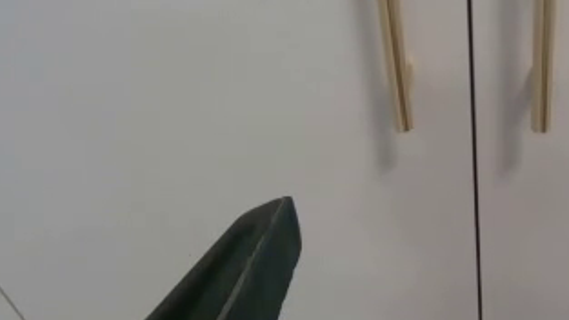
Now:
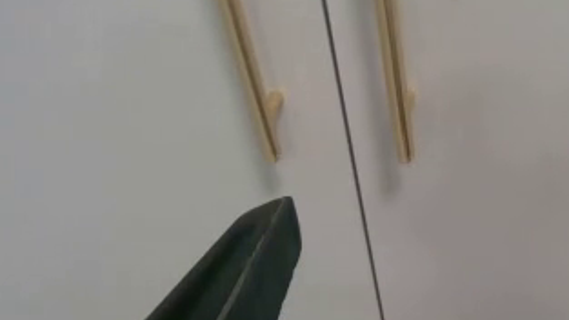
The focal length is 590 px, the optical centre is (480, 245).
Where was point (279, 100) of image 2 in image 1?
[409, 71]
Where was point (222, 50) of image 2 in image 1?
[361, 17]
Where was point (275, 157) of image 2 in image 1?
[405, 126]
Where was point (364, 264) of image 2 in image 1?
[468, 243]
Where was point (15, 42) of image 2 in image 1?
[146, 10]
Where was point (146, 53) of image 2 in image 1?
[281, 21]
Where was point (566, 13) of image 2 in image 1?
out of view
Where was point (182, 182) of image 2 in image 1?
[295, 158]
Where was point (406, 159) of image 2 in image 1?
[535, 130]
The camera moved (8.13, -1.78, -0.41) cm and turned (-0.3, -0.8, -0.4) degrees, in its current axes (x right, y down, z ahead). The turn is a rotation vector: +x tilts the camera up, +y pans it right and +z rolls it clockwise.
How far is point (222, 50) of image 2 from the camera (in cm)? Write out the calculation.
Match in image 1: (361, 17)
Lens distortion: small
With the camera's turn undone = (361, 17) rotated by (0.3, 0.8, 0.4) degrees = (371, 13)
Parallax in x = 371 - 222 = 149 px
Pixels from centre = 371 - 480 = -109 px
Depth = (focal length · move right - pixels from centre · move ahead) / parallax = (590 · 8.13 - (-109) · (-0.41)) / 149 = (4796.7 - 44.69) / 149 = 4752.01 / 149 = 31.9 cm
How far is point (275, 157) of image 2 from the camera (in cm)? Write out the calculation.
Match in image 1: (405, 126)
Lens distortion: small
With the camera's turn undone = (405, 126) rotated by (0.3, 0.8, 0.4) degrees = (414, 122)
Parallax in x = 414 - 275 = 139 px
Pixels from centre = 414 - 480 = -66 px
Depth = (focal length · move right - pixels from centre · move ahead) / parallax = (590 · 8.13 - (-66) · (-0.41)) / 139 = (4796.7 - 27.06) / 139 = 4769.64 / 139 = 34.3 cm
